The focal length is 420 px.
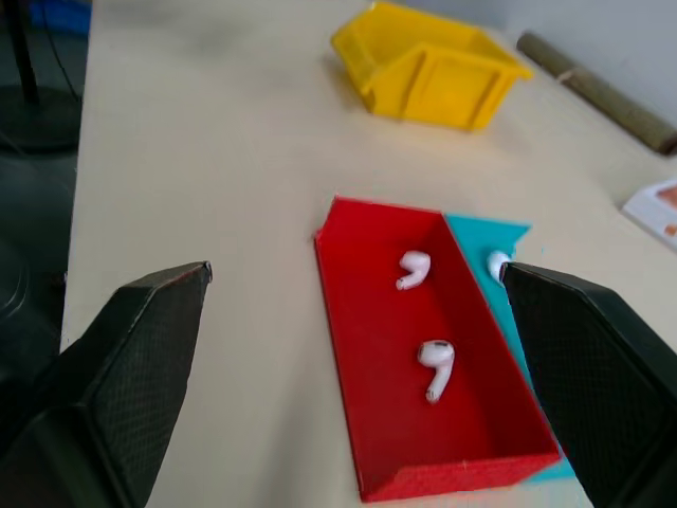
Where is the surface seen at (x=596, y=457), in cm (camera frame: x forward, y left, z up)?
(6.7, -4.3, -3.4)

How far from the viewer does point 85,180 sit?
0.859 feet

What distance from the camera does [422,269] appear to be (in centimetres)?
26.4

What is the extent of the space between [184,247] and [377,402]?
0.459ft

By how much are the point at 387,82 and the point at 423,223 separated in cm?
18.3

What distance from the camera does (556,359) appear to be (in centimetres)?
7.8

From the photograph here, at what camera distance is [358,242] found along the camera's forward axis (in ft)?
0.910

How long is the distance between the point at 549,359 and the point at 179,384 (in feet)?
0.238

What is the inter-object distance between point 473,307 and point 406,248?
6.9 centimetres

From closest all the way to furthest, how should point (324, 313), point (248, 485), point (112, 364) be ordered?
1. point (112, 364)
2. point (248, 485)
3. point (324, 313)

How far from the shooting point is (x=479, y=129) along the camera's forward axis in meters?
0.500

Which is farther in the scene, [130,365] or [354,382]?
[354,382]

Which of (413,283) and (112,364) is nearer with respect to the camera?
(112,364)

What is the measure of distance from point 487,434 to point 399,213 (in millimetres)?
132

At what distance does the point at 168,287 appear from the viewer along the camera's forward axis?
78 mm

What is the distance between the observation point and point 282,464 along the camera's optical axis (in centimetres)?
17.9

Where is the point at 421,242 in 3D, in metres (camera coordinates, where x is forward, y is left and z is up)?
(0.282, -0.060, 0.006)

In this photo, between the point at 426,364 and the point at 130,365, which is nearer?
the point at 130,365

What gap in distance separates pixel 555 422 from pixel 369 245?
20.6 centimetres

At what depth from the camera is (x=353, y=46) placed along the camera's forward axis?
1.374 ft

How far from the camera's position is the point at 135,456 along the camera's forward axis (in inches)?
2.49

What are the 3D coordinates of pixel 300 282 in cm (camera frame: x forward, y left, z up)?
(25.2, 1.9, -1.8)

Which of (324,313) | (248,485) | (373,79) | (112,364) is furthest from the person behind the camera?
(373,79)
